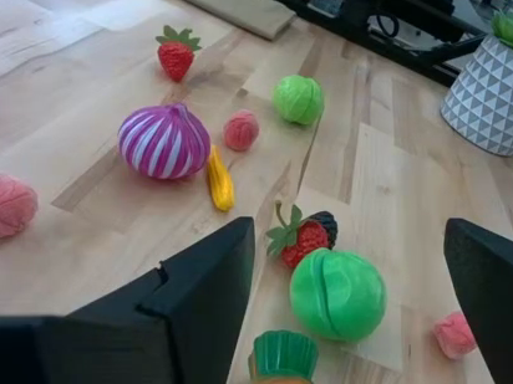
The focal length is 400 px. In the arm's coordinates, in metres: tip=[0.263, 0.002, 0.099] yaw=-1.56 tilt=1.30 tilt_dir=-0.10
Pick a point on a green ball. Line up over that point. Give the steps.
Green ball: pixel (336, 295)
Going straight down, the gripper lands at: (258, 371)
Gap right in the picture ≈ 0.037 m
Gap up in the picture ≈ 0.048 m
Picture right, in the arm's axes = (cos(yaw), sin(yaw)) = (cos(-1.56), sin(-1.56)) = (0.011, -1.000)
Picture up, in the arm's axes = (-sin(yaw), cos(yaw)) = (1.000, 0.011)
Move = gap right × picture right + gap up × picture up = 0.037 × (0.011, -1.000) + 0.048 × (1.000, 0.011) = (0.048, -0.036) m
Goal = tip + move = (0.263, 0.002) + (0.048, -0.036) = (0.311, -0.034) m
Distance to move = √(0.048² + (-0.036)²) = 0.060 m
Lined up already (within 0.02 m)? 0.060 ≥ 0.02, so no
